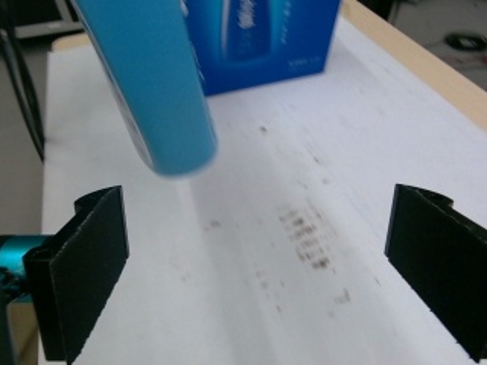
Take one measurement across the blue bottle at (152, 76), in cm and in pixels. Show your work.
Physical span ≈ 3.8 cm
Endpoints: (114, 93), (194, 59)
Span in the image = √((194 − 114)² + (93 − 59)²) = 87 px
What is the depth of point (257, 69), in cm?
43.7
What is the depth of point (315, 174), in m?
0.353
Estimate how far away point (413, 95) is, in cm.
43.3
